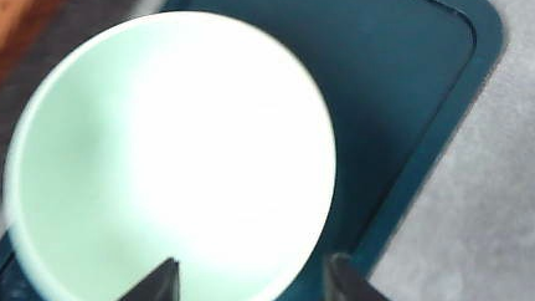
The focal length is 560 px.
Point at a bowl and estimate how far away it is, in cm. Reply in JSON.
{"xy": [176, 139], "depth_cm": 27.3}
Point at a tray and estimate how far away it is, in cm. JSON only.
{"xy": [400, 46], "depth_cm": 27.8}
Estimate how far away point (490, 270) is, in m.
0.250
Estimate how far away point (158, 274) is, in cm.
11.5
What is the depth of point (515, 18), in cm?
27.5
